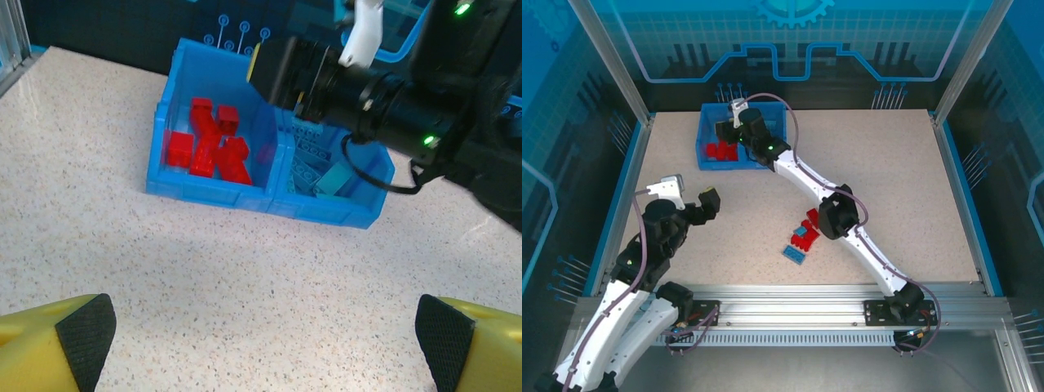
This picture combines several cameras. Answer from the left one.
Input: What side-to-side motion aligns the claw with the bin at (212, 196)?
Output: Should be 6.6 centimeters left.
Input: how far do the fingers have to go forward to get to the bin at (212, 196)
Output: I'd say 27.9 centimeters.
